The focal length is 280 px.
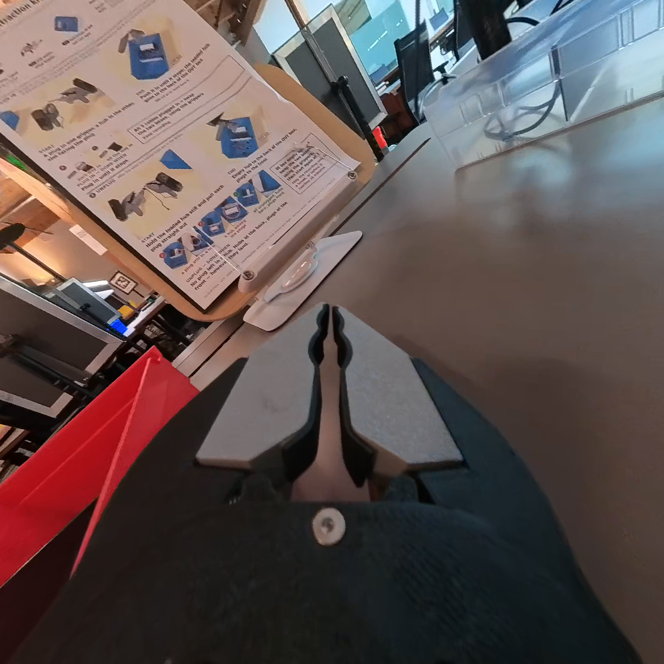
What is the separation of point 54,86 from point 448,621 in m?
0.564

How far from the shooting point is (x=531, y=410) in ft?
0.466

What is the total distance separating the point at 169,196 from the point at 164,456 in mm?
358

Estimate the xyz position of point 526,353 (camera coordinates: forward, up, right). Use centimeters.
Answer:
(16.4, -1.3, 11.4)

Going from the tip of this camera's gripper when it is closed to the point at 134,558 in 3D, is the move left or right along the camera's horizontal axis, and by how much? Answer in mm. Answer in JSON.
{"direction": "left", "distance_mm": 32}

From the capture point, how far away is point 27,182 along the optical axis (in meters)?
3.321

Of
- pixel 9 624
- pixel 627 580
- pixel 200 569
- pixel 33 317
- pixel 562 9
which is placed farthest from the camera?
pixel 33 317

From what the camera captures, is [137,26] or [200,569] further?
[137,26]

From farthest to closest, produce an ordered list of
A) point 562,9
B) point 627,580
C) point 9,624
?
1. point 562,9
2. point 9,624
3. point 627,580

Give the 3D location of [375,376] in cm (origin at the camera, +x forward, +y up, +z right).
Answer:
(8.8, -1.4, 1.4)

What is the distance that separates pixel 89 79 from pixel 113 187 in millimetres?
155

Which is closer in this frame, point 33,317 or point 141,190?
point 141,190

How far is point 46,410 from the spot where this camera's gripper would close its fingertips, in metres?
0.850

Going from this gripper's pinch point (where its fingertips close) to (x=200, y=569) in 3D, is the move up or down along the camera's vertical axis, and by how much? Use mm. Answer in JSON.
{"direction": "down", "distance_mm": 53}

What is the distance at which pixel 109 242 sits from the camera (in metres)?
0.309

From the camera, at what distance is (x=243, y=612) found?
1.60 inches

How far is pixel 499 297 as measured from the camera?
20.4 centimetres

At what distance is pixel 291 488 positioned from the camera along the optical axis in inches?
7.71

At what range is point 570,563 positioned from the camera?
49 millimetres

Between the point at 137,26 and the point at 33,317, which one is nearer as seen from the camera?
the point at 137,26

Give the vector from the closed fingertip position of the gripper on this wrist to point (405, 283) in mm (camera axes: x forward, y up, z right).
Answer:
(135, 35, 76)

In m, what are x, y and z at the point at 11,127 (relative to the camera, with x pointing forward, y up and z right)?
(0.315, 0.232, -0.362)

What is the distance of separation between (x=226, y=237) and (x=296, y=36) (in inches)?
30.95

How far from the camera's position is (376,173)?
0.695 m

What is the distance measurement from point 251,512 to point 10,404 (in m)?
2.195

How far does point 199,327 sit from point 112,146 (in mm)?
3834

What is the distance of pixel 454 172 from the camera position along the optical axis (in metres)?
0.407
